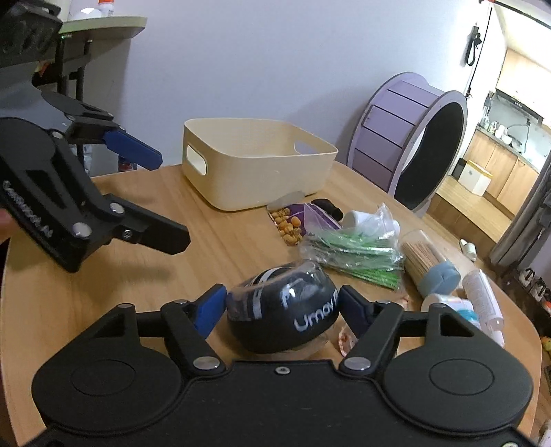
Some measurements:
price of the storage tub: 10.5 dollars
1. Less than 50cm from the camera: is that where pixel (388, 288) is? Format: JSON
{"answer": true}
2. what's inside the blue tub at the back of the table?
the tub at the back is actually cream coloured, not blue, and its contents can't be seen from here.
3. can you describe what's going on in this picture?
a black gripper with blue-tipped fingers is holding a shiny dark package over a wooden table. behind it are a cream tub, plastic-wrapped items and some bottles, with another black robot part reaching in from the left. a kitchen-like area with wooden cabinets shows in the background on the right.
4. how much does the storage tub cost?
the storage tub costs 10.5 dollars.
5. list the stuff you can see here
there's a wooden table with a cream tub, a shiny black-topped package, some plastic-wrapped items, a few bottles or containers, a purple slatted object with a dark oval front, and black robot gripper parts.
